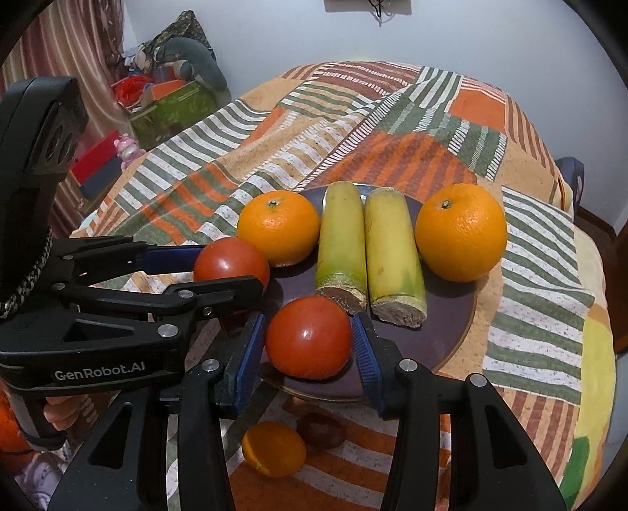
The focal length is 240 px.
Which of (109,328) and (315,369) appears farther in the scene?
(315,369)

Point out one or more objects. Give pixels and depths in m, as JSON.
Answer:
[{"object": "small orange fruit", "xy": [273, 447], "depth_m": 0.093}, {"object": "dark brown fruit", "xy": [321, 430], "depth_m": 0.106}, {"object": "dark purple plate", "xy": [450, 313], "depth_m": 0.137}]

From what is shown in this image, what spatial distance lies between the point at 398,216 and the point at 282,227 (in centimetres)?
8.4

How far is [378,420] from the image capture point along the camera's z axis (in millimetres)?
112

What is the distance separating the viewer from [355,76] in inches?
14.98

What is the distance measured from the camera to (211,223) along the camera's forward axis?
225 millimetres

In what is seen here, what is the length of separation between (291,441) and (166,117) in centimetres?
152.2

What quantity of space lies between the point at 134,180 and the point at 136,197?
34 mm

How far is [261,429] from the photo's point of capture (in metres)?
0.102

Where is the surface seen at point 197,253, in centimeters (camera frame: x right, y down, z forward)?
(-7.5, -0.5, 15.4)

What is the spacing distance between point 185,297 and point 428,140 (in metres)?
0.321

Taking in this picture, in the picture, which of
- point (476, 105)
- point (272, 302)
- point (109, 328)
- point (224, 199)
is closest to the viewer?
point (109, 328)

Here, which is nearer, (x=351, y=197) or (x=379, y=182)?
(x=351, y=197)

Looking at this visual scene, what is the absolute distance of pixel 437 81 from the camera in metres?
0.365

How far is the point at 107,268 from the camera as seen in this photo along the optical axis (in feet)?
0.356

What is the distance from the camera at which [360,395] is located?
11.1cm

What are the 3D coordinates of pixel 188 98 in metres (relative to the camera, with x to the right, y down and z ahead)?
(-0.718, -0.985, 1.097)

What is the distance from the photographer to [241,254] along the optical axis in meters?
0.138
